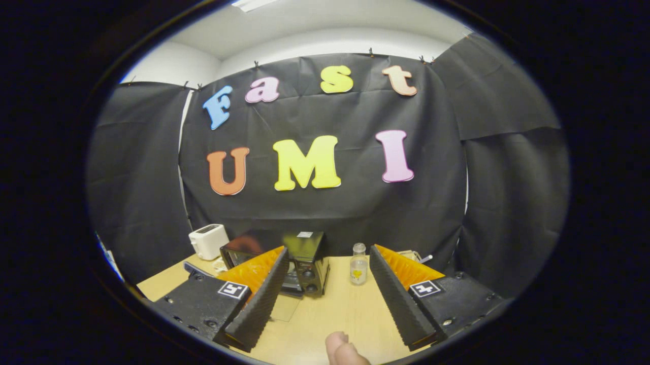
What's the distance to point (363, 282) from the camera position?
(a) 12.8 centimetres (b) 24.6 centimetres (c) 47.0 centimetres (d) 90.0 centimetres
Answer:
(c)
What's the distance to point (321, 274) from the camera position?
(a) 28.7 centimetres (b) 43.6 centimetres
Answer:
(b)
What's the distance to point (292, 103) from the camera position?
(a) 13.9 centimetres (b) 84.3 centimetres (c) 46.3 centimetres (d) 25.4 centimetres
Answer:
(b)
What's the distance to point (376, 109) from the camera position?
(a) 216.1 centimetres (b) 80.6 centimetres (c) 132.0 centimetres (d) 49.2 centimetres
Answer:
(b)
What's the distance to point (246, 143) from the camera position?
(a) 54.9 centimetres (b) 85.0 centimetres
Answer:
(b)
